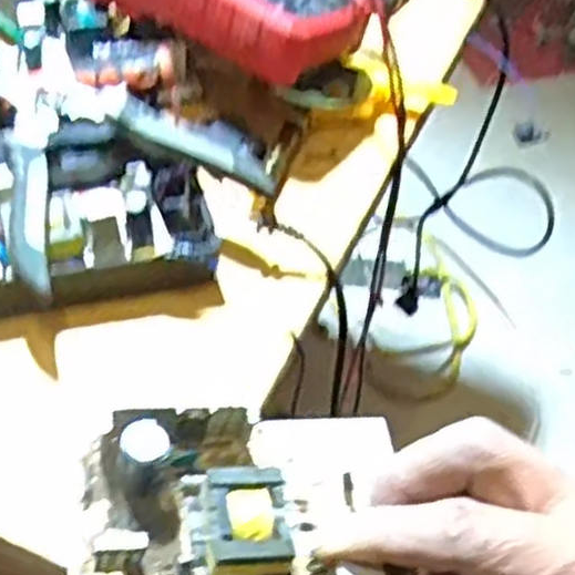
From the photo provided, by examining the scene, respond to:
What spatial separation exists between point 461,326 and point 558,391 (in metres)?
0.145

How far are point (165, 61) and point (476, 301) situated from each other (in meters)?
0.801

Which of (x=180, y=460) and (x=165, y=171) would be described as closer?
(x=180, y=460)

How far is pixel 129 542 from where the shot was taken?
28.3cm

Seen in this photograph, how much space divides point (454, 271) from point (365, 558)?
3.192 feet

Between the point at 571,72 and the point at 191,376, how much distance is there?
1318 mm

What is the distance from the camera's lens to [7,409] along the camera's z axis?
1.306ft

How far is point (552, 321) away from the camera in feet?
3.779

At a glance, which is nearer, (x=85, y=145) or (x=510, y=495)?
(x=510, y=495)

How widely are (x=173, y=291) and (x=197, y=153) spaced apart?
0.072 m

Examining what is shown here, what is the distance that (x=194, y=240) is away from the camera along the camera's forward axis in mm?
443

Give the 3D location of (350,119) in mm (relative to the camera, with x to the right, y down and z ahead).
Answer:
(38, -102, 551)

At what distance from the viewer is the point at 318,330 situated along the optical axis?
1009 millimetres

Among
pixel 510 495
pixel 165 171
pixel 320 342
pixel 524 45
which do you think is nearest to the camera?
pixel 510 495

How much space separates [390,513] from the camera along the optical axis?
0.285 m

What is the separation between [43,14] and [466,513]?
0.427m

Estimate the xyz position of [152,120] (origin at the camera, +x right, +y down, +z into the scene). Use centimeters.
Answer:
(-7.0, -8.6, 45.8)

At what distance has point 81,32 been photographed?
55.3 cm

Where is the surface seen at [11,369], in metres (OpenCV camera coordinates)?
(-0.130, 0.039, 0.409)

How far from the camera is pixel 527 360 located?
117.4 centimetres

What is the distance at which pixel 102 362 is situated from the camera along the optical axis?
41.7cm

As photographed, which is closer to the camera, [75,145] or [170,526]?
[170,526]

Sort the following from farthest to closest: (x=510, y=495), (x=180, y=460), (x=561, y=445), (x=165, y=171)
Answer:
(x=561, y=445) → (x=165, y=171) → (x=180, y=460) → (x=510, y=495)
